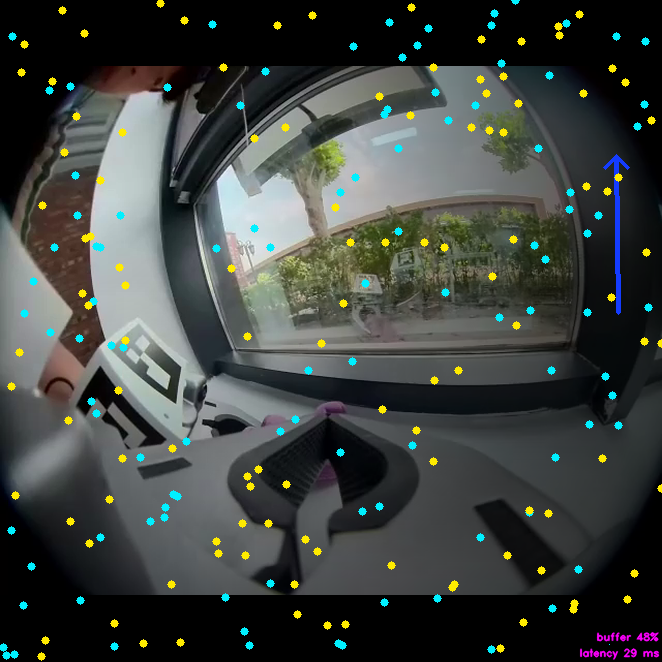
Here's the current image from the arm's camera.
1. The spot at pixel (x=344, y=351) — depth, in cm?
The depth is 29.9 cm.
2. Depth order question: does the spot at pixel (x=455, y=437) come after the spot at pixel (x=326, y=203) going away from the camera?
no
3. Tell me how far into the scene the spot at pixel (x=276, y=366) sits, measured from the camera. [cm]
I'd estimate 30.9 cm.
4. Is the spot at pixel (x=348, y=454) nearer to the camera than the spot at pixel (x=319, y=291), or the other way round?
The nearer one is the spot at pixel (x=348, y=454).
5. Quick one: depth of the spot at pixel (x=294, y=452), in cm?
I'd estimate 7.0 cm.
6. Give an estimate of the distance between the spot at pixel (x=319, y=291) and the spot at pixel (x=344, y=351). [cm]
Straight line: 12.9 cm.
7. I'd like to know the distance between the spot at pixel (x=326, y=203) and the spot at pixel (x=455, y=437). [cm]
Close to 40.5 cm.
